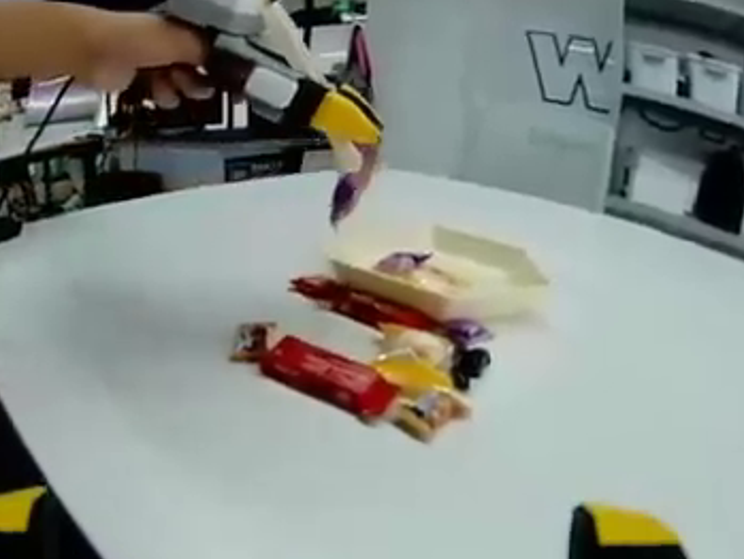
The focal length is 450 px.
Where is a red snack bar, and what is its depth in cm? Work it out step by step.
Pixel: (312, 370)
Edges: (270, 350), (391, 404)
Size in pixels = √((391 − 270)² + (404 − 350)²) = 133 px
Real size ≈ 7.9 cm
Distance = focal length × real size ÷ size in pixels = 450 × 7.9 ÷ 133 = 26.7 cm
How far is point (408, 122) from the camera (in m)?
2.52
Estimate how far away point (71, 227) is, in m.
0.60
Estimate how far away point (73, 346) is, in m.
0.29
